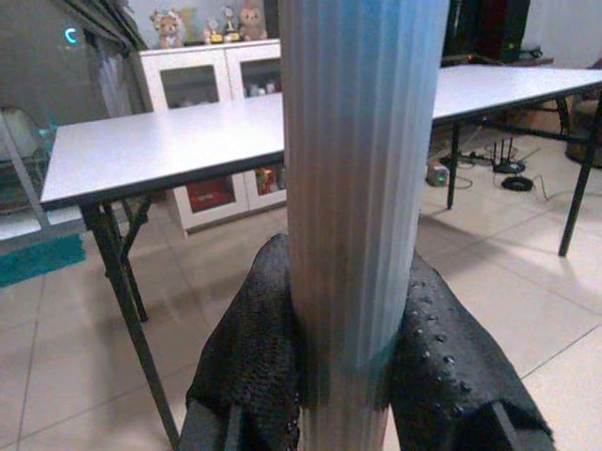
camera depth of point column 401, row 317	6.9 centimeters
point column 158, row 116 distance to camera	112.8 centimeters
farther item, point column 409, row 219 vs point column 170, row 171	point column 170, row 171
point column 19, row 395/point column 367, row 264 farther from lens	point column 19, row 395
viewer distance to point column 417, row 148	5.7 centimeters
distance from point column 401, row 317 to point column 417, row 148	3.1 centimeters
